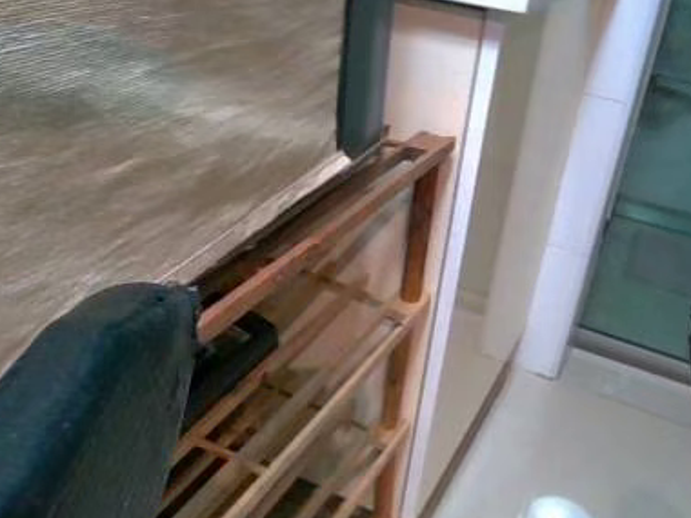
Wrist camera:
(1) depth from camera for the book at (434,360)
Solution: This image doesn't seem to have a book in it.
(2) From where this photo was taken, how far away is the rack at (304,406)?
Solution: 664 millimetres
